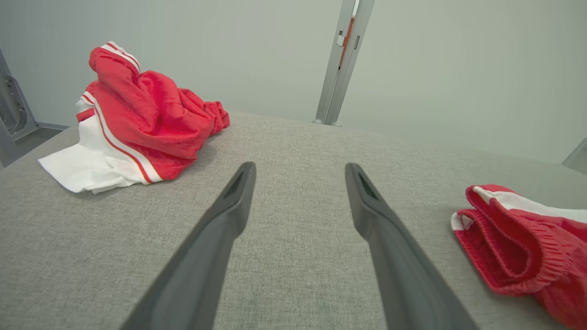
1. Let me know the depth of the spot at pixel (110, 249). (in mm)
166mm
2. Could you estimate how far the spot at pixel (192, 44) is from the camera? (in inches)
24.1in
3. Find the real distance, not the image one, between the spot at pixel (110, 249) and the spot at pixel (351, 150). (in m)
0.296m
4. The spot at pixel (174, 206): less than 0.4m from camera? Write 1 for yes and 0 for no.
1
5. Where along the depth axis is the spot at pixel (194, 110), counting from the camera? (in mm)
256mm
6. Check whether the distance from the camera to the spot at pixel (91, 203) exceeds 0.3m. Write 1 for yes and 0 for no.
0
